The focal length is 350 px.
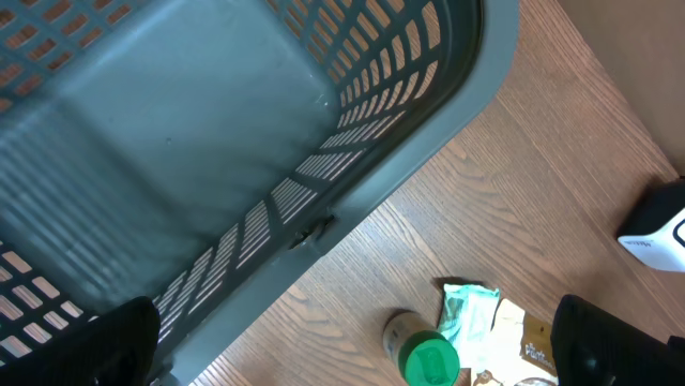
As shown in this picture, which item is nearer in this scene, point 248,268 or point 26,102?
point 248,268

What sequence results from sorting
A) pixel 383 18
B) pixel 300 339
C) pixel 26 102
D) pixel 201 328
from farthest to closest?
1. pixel 300 339
2. pixel 26 102
3. pixel 383 18
4. pixel 201 328

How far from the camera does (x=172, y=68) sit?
1.233 feet

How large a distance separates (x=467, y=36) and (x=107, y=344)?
0.189 m

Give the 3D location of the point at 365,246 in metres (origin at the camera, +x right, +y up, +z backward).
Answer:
(0.027, -0.066, -0.450)

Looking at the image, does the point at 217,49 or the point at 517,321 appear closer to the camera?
the point at 217,49

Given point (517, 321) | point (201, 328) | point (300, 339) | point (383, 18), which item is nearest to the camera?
point (201, 328)

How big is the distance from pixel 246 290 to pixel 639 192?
625mm

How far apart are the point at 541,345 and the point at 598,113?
13.84 inches

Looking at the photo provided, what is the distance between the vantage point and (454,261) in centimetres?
47.5

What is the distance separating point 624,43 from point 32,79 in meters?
0.709

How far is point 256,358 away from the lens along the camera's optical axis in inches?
16.89

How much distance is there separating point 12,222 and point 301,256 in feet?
1.217

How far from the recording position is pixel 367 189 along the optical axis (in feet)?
0.535

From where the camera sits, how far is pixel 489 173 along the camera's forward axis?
0.481 meters

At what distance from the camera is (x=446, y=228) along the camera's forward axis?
0.471 m

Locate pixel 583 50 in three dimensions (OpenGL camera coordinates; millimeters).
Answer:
(351, 210, -505)

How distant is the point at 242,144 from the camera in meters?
0.393

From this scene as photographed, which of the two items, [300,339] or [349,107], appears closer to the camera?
[349,107]

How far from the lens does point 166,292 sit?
362mm

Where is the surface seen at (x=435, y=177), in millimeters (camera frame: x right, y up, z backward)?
(121, 23, -466)

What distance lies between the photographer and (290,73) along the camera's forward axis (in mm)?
403

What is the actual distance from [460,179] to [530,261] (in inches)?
6.34
